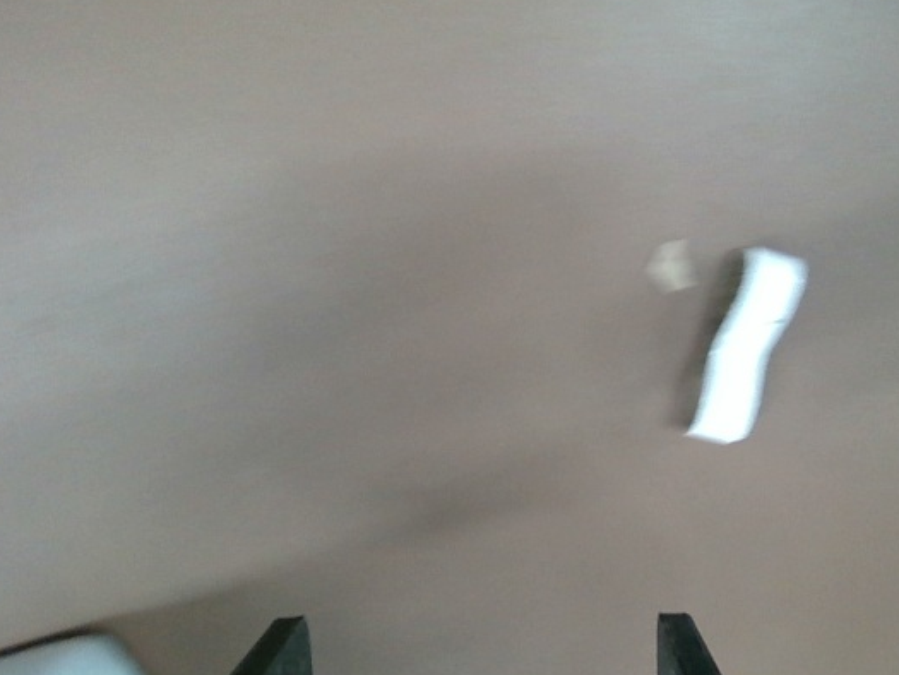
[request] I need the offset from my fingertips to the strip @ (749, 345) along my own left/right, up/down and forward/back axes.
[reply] Right: 9.6 centimeters; up: 6.7 centimeters; forward: 9.7 centimeters.
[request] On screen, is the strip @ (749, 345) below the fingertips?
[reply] No.
